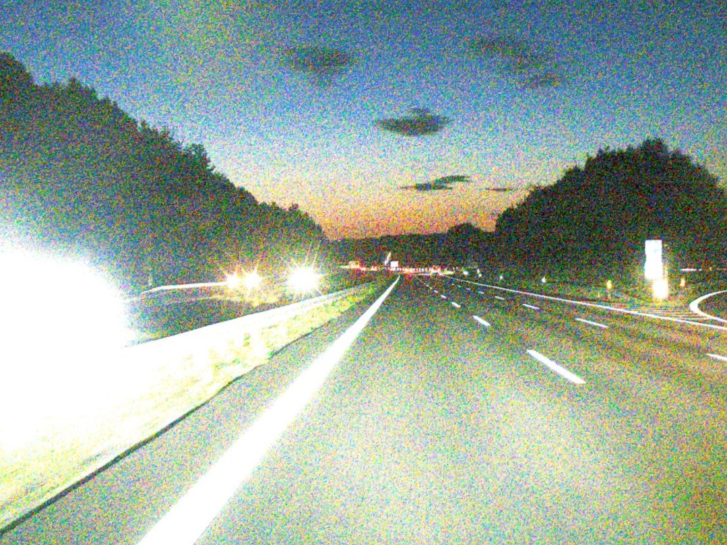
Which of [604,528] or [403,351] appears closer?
[604,528]

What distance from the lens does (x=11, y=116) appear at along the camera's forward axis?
3178 inches

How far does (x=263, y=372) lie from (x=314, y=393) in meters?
2.93

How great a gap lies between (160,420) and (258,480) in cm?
374

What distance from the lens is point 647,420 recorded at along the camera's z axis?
1142cm

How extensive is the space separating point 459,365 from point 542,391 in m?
3.96

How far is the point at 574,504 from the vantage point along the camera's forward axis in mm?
7219

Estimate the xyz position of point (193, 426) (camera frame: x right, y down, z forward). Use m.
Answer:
(-1.65, 1.43, 10.76)

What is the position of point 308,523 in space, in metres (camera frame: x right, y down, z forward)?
(-0.33, 1.45, 6.63)

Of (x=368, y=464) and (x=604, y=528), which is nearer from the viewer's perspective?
(x=604, y=528)

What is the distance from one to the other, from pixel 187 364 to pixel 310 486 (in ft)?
26.8

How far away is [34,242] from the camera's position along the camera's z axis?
81.3 metres

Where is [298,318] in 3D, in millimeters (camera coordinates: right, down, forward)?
(-1738, 1188, 29670)

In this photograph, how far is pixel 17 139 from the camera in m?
79.9

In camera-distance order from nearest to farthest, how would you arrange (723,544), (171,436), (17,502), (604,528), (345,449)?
1. (723,544)
2. (604,528)
3. (17,502)
4. (345,449)
5. (171,436)

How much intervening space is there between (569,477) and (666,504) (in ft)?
3.63

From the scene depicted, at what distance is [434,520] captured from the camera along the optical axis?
22.1 feet

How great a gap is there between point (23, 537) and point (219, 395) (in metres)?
7.54

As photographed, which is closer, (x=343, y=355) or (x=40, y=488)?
(x=40, y=488)

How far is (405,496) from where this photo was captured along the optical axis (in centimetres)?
756

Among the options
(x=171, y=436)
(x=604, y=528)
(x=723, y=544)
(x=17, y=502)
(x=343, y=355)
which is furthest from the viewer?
(x=343, y=355)

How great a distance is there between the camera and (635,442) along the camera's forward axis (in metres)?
9.94

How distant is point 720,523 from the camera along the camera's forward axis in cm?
674
